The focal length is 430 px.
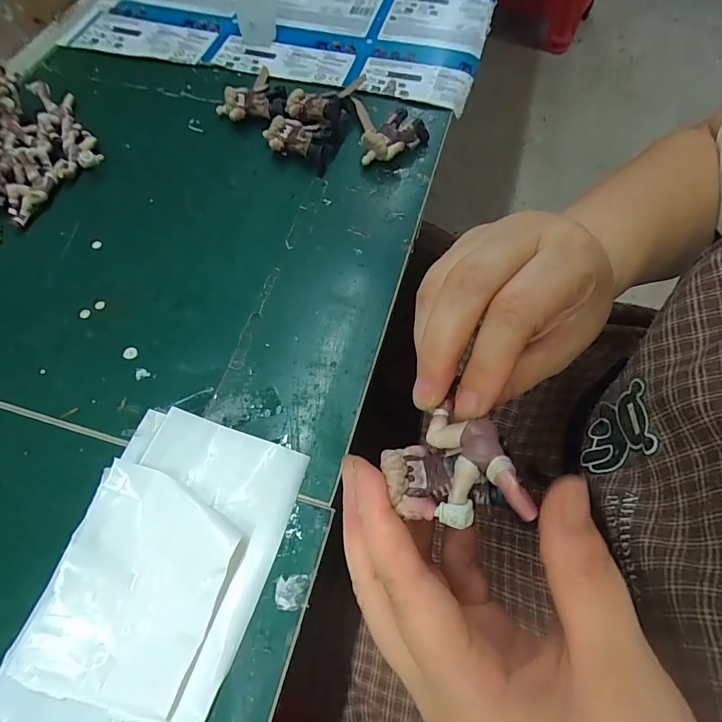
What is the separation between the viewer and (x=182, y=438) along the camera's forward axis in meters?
0.244

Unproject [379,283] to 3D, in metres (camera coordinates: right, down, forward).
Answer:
(0.013, -0.055, 0.303)

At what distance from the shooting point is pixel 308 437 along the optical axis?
25.4cm

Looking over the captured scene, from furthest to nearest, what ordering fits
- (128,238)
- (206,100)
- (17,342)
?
(206,100), (128,238), (17,342)

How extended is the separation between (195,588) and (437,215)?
4.618ft

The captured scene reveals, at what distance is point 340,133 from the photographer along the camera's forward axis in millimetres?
372

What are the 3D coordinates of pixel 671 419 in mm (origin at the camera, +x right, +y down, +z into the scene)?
(151, 28, 208)

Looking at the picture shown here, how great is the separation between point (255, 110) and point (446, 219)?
1182 mm

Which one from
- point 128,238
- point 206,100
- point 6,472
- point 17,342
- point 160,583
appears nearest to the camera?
point 160,583

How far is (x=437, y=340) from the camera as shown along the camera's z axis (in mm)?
160

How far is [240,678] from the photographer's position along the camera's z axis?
20.3 centimetres

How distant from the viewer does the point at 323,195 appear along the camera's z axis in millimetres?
341

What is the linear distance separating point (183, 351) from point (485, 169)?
4.401 feet

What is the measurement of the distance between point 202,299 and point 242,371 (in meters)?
0.067

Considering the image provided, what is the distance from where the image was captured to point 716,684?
0.496 feet

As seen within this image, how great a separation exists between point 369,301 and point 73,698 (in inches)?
10.22

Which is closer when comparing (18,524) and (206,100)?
(18,524)

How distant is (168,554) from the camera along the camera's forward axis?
218 mm

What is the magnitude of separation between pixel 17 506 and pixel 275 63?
16.78 inches

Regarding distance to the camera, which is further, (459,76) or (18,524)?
(459,76)

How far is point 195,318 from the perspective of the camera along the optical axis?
29.1 cm

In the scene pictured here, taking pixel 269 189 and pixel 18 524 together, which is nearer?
pixel 18 524

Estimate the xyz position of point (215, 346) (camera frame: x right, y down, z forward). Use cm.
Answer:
(-9.6, -1.0, 28.1)
